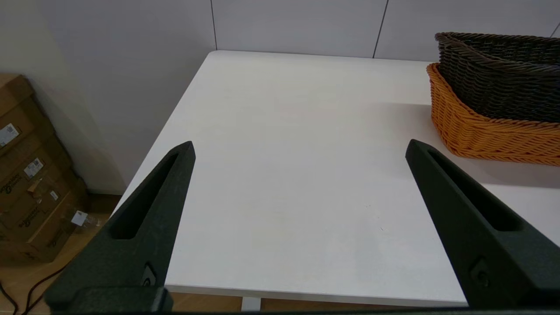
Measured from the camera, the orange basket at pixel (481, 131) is 39.7 centimeters away.
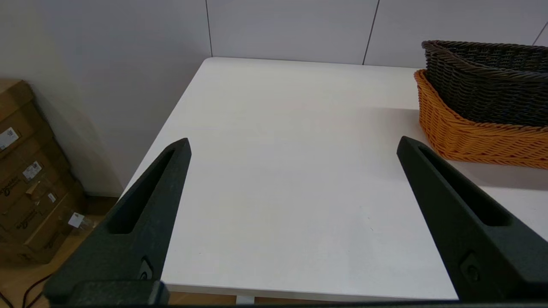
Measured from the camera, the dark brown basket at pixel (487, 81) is 35.9 centimeters away.
